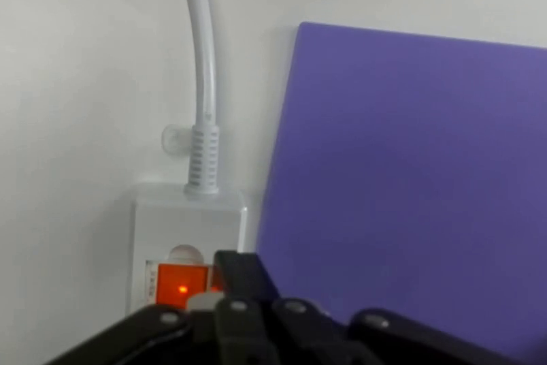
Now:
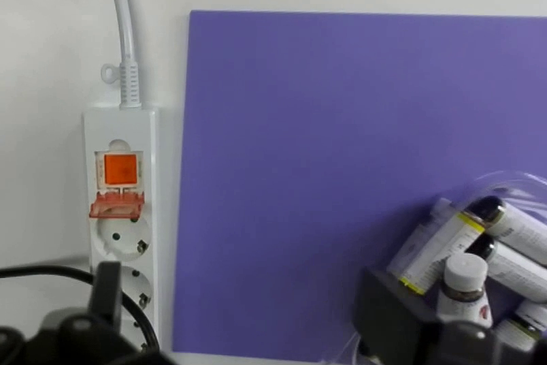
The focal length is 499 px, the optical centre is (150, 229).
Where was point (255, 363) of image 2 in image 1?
out of view
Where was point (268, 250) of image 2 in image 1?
out of view
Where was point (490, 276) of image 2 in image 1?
out of view
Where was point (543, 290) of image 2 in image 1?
out of view
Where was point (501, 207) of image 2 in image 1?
out of view
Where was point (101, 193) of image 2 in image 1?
hidden
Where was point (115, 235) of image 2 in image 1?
out of view
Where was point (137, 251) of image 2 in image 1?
out of view
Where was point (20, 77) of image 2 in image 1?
[40, 124]
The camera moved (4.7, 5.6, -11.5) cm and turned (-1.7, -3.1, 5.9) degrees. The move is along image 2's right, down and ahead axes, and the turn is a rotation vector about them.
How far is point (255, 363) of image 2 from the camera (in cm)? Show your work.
In image 1: out of view, so can't triangulate
Estimated depth: about 40.9 cm
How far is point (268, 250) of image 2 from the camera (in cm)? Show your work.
In image 1: out of view, so can't triangulate
Estimated depth: about 37.9 cm
